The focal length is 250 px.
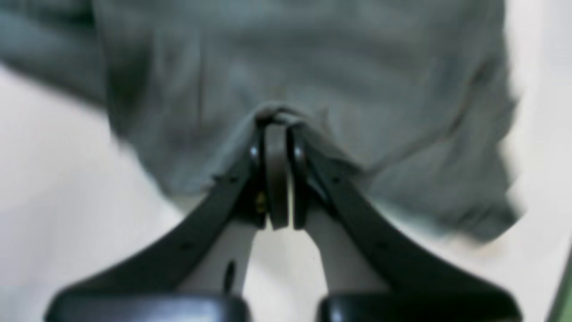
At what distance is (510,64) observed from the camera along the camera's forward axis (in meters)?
0.20

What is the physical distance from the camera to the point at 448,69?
7.19 inches

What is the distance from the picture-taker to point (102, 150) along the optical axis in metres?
0.15

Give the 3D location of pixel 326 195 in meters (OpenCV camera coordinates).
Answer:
(0.013, 0.011, 0.078)

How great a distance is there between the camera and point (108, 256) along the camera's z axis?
15.0 centimetres

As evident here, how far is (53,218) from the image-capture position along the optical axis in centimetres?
14.8

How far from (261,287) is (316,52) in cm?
16.3

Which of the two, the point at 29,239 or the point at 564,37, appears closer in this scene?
the point at 29,239

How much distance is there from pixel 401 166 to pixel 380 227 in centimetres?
11.7

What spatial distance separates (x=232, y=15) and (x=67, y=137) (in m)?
0.13

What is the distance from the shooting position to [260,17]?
0.549ft

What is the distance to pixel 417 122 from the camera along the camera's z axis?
173 mm

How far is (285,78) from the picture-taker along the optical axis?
168 mm

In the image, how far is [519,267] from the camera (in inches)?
7.55

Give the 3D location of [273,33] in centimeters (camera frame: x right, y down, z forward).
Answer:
(-0.9, -8.8, 16.9)

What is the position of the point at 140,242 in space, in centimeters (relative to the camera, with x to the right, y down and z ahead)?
(-9.3, 5.1, 15.5)

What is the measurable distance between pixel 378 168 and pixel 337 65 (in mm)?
77

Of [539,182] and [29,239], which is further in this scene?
[539,182]

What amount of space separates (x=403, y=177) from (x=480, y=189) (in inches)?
2.36

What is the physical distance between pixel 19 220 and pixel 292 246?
16.7 centimetres
